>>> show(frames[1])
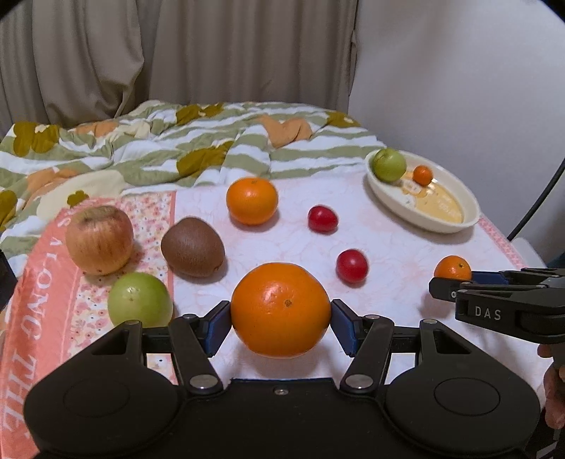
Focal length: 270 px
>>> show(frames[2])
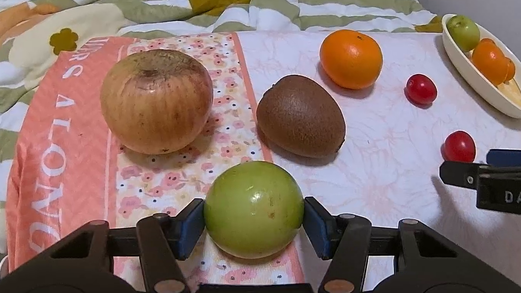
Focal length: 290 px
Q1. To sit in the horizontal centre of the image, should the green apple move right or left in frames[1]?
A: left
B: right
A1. B

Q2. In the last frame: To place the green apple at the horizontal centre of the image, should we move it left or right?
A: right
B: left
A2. B

